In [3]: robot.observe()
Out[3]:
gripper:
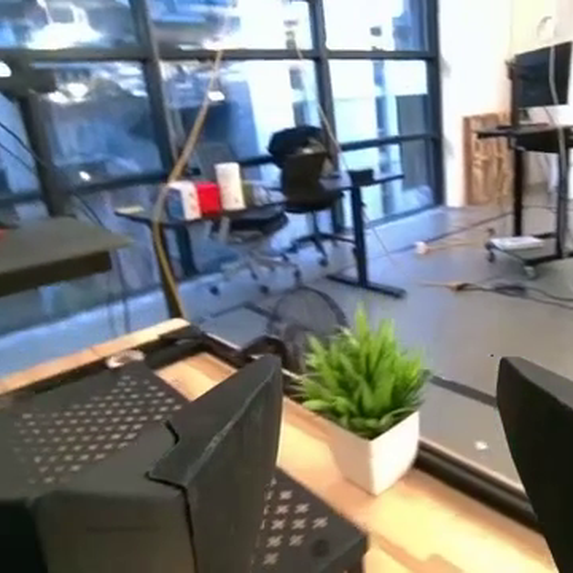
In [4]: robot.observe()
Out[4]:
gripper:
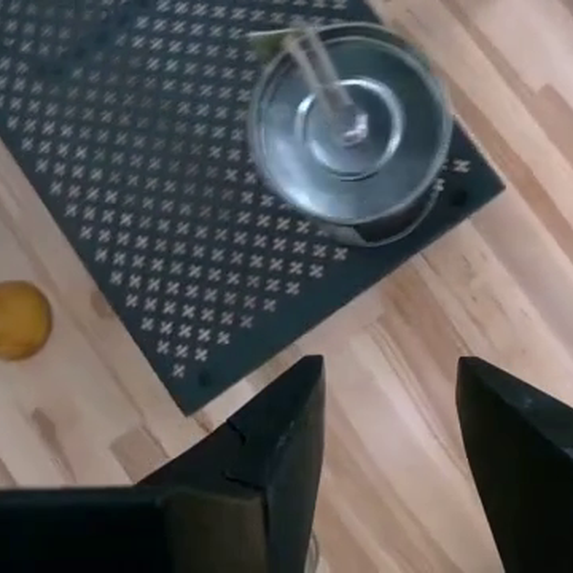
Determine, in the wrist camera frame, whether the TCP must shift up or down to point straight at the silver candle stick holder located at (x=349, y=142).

Up.

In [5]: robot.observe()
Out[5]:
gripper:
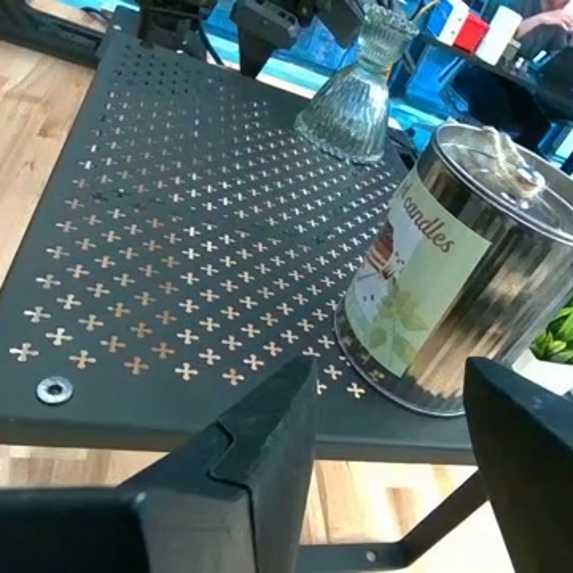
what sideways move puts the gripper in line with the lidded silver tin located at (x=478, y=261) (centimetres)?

3.0 cm right.

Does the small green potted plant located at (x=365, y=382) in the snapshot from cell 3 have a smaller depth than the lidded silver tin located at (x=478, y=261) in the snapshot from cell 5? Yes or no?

No.

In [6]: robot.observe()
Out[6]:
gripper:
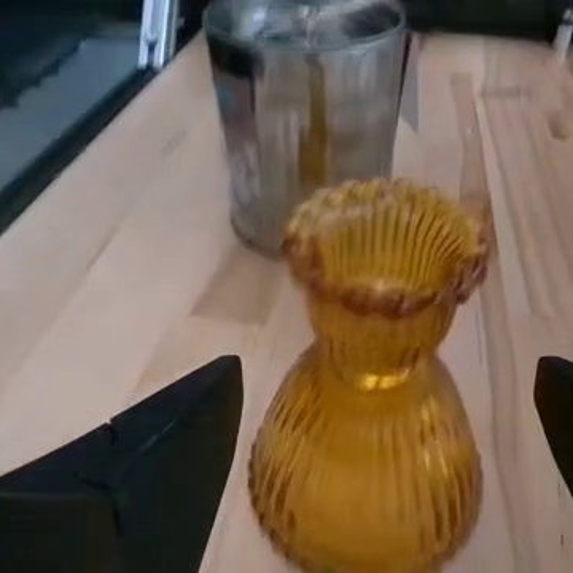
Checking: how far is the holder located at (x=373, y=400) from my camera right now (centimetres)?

11.4 cm.

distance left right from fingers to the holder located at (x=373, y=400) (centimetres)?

0.5 cm left.

